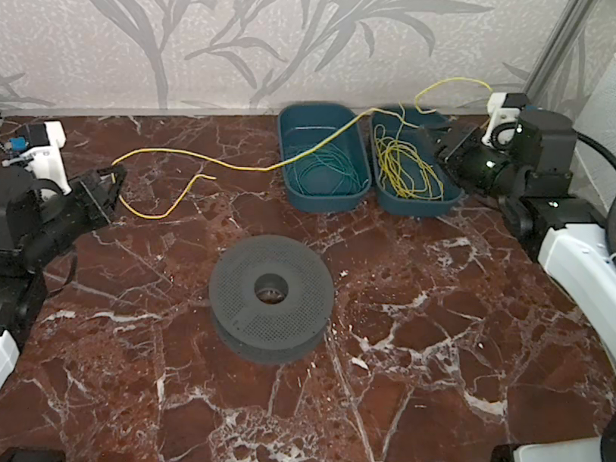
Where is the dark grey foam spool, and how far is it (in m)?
(281, 310), 0.873 m
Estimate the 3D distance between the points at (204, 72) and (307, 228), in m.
0.406
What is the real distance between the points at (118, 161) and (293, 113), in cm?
51.4
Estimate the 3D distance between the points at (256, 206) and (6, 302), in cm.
62.1
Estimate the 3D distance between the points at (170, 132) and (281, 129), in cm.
24.9
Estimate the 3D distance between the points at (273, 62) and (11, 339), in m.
0.819
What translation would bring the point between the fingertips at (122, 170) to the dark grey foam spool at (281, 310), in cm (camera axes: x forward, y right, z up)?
13.1, 22.3, -22.1
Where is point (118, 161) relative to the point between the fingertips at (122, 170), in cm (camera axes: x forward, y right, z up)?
-0.4, -0.4, 1.1
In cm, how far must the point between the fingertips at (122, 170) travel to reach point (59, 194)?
10.7
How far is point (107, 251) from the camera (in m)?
1.021
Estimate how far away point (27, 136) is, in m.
0.642
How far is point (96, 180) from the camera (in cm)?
65.1
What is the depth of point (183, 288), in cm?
97.1
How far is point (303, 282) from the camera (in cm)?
90.4
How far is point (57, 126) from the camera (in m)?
0.673
